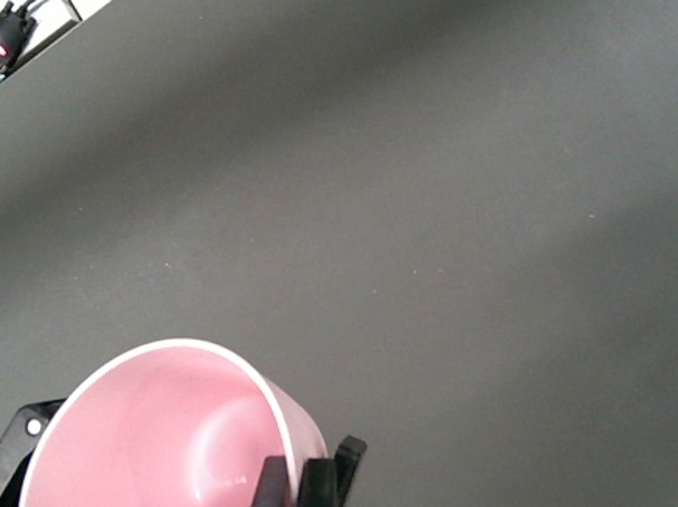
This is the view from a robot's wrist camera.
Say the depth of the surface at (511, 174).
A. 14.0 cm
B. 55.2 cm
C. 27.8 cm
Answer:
B
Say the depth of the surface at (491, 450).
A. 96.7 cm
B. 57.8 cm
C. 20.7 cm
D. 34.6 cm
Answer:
B
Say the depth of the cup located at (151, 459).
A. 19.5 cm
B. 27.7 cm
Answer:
A
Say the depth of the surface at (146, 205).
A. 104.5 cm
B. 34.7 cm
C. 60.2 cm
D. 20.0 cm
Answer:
C
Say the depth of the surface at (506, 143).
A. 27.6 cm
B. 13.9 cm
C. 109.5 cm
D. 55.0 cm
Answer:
D
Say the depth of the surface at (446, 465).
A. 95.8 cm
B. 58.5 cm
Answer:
B
